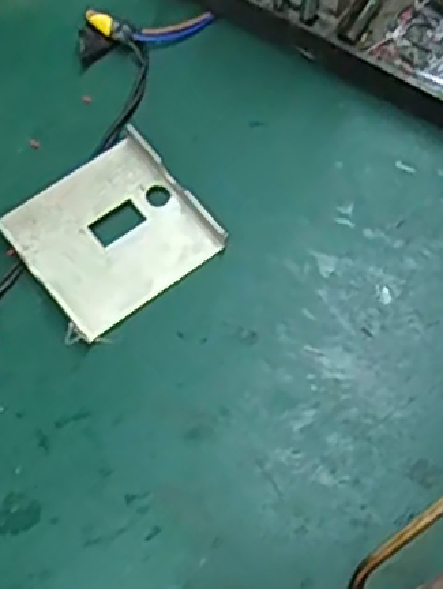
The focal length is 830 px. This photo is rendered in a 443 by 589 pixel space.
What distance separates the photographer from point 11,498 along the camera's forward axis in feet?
0.99

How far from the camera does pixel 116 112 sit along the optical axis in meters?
0.37

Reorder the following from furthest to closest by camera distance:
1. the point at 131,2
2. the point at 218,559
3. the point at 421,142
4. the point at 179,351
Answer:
1. the point at 131,2
2. the point at 421,142
3. the point at 179,351
4. the point at 218,559

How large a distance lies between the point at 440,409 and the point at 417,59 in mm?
157

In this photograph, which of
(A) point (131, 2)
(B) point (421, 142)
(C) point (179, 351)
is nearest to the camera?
(C) point (179, 351)

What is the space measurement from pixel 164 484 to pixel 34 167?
0.482ft

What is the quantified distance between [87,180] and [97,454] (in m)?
0.12

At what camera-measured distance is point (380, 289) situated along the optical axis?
32.6 cm

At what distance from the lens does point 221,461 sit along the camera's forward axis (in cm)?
30.3

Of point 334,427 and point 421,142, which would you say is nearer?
point 334,427

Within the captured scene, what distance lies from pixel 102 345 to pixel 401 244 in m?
0.12

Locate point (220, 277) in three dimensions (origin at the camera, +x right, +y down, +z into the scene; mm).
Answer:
(0, -7, 335)

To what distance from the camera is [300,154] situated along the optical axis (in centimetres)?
35.5

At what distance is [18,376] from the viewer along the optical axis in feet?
1.05

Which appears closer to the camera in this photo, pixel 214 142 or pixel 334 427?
pixel 334 427

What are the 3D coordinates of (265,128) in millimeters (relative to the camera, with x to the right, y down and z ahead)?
(19, -71, 361)

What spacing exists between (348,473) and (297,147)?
0.14 meters

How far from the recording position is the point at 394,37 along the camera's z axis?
371 mm

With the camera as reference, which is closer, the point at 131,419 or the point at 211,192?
the point at 131,419

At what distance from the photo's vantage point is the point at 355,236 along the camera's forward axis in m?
0.34

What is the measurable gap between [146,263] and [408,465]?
0.13 meters

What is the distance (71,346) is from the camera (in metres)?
0.32

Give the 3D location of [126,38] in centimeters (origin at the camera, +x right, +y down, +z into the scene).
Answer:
(-4.1, -11.2, 37.9)
